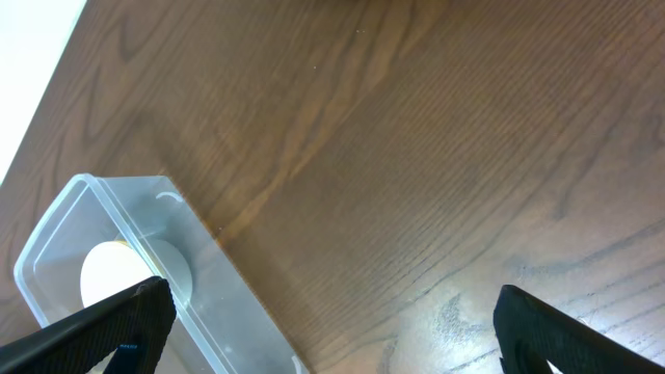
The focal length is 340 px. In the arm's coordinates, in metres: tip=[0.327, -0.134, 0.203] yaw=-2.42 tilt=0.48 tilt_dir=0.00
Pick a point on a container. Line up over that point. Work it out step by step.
Container: pixel (149, 201)
Spot straight below the gripper: (420, 198)
Error right in the image ~ -0.314 m
Error up in the image ~ -0.022 m
Image right, in the arm's axes = (cos(yaw), sin(yaw)) = (cos(-2.42), sin(-2.42)) = (-0.751, -0.661)
Image up, in the arm's axes = (-sin(yaw), cos(yaw)) = (0.661, -0.751)
Move = error right * image right + error up * image up = -0.314 * (-0.751, -0.661) + (-0.022) * (0.661, -0.751) = (0.221, 0.224) m
New position = tip + move = (0.327, -0.134) + (0.221, 0.224) = (0.548, 0.090) m
Distance to move = sqrt(0.221**2 + 0.224**2) = 0.315 m
Lined up to begin with (within 0.02 m)? 0.315 >= 0.02, so no
